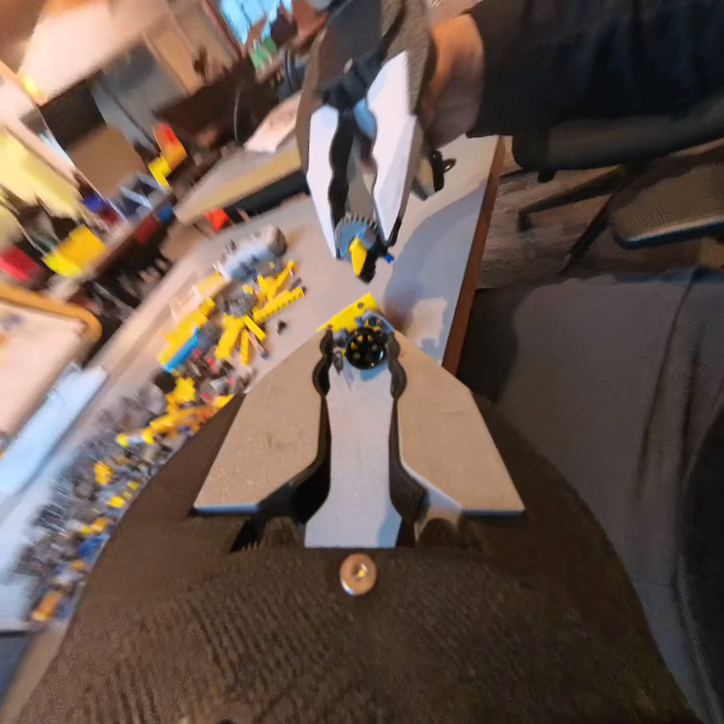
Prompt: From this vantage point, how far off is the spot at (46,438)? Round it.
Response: It's roughly 51 centimeters from the lens.

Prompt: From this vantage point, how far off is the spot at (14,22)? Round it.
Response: It's roughly 382 centimeters from the lens.

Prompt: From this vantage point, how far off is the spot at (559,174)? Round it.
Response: It's roughly 121 centimeters from the lens.

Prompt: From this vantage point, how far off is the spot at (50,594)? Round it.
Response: It's roughly 27 centimeters from the lens.

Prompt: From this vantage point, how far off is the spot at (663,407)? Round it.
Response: It's roughly 21 centimeters from the lens.

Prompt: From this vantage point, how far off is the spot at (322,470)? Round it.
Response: It's roughly 7 centimeters from the lens.

